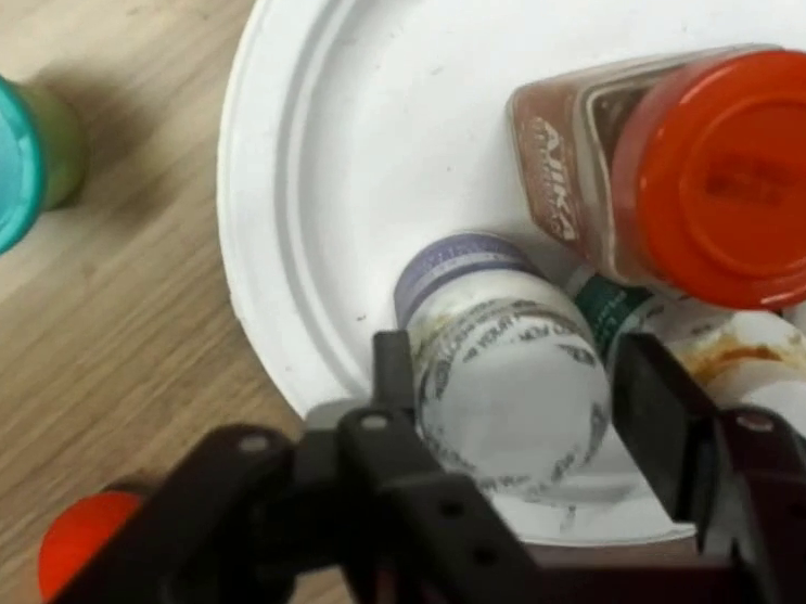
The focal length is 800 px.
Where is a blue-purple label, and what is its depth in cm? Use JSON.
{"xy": [468, 253], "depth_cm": 20.2}
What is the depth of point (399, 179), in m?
0.23
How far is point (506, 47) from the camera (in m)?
0.23
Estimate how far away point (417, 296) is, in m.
0.20
